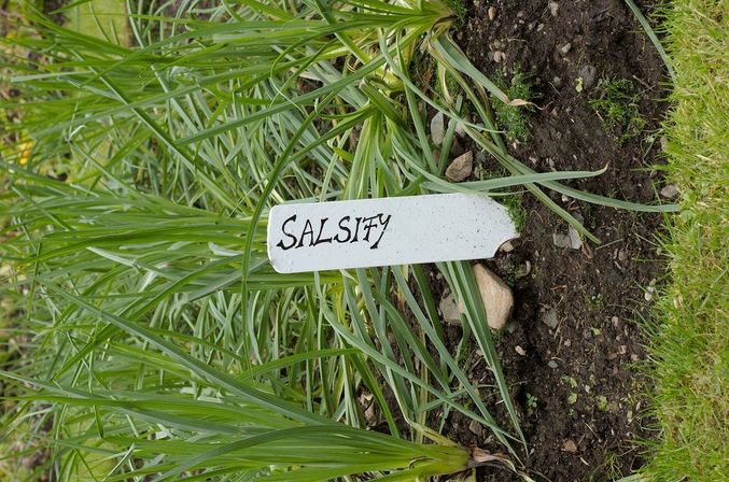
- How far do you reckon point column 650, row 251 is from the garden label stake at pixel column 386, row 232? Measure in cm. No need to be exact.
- about 22 centimeters
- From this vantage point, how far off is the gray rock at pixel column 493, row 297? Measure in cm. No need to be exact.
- about 102 centimeters
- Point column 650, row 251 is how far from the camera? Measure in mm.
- about 947 millimeters
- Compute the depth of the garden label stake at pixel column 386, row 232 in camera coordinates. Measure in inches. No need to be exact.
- about 40 inches
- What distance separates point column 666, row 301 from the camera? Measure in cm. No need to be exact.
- about 93 centimeters
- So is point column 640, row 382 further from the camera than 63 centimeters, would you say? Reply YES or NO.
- YES
